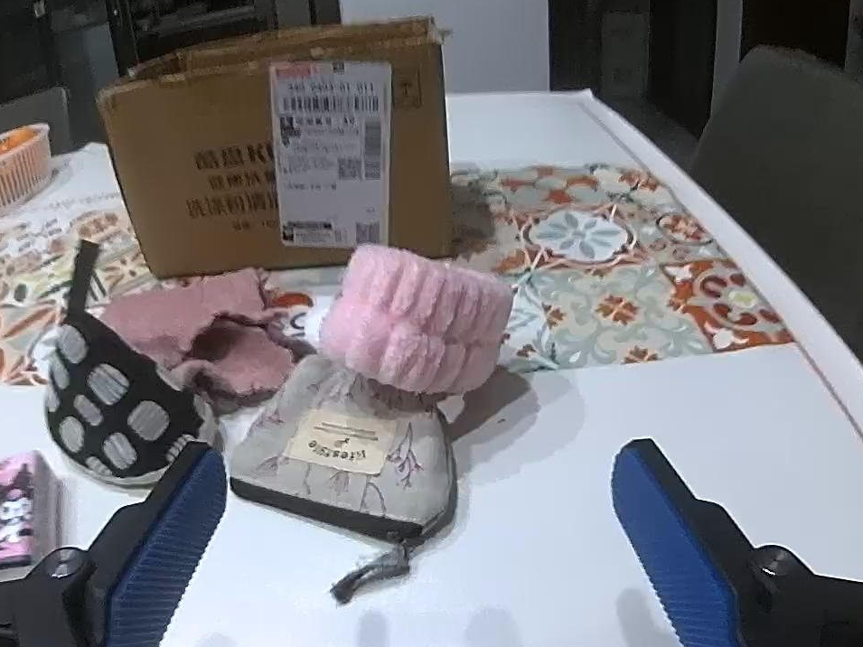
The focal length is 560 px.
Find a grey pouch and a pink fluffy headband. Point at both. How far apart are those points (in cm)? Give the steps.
Grey pouch: pixel (346, 450), depth: about 22.8 cm
Pink fluffy headband: pixel (417, 323), depth: about 21.4 cm
Offset across the image: about 6.2 cm
Depth offset = 22.8 - 21.4 = 1.4 cm
Total distance = sqrt(offset across the image^2 + depth offset^2) = sqrt(6.2^2 + 1.4^2) = 6.4 cm
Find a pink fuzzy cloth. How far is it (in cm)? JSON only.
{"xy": [211, 327], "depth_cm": 27.9}
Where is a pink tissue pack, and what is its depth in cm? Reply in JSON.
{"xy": [4, 507], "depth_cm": 18.4}
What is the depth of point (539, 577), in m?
0.186
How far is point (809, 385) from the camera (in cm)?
24.6
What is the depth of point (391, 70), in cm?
30.6
